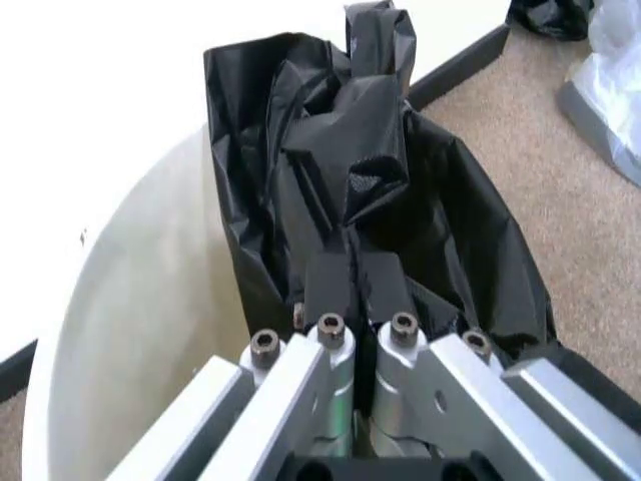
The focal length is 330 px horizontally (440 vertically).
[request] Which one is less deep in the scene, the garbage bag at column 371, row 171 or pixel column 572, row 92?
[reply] Measured from the camera, the closer of the garbage bag at column 371, row 171 and pixel column 572, row 92 is the garbage bag at column 371, row 171.
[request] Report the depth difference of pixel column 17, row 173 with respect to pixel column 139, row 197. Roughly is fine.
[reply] Pixel column 17, row 173 is more remote from the camera than pixel column 139, row 197 by 8 cm.
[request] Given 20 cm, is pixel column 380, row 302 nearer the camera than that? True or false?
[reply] True.
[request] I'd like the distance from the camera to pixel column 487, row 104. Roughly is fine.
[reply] The z-distance from the camera to pixel column 487, row 104 is 56 cm.
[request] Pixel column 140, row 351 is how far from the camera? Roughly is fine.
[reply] From where the picture was taken, pixel column 140, row 351 is about 22 cm away.
